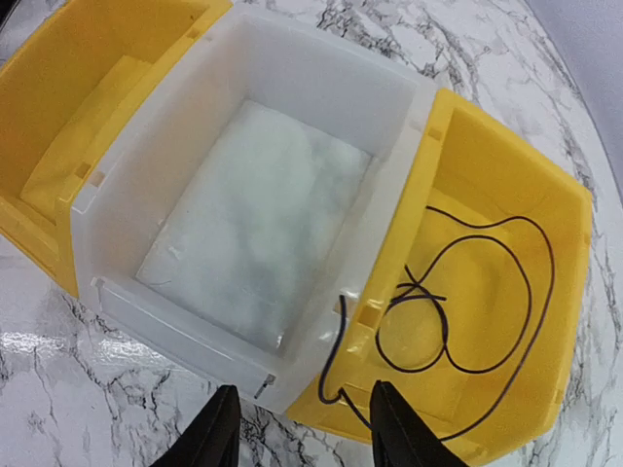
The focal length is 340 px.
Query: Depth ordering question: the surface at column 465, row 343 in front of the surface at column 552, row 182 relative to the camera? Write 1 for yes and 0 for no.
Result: 0
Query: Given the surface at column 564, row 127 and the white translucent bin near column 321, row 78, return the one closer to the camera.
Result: the white translucent bin near column 321, row 78
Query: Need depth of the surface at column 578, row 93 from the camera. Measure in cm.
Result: about 29.5 cm
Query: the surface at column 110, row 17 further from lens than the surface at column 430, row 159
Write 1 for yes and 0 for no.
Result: 1
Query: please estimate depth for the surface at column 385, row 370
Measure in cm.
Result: about 18.5 cm
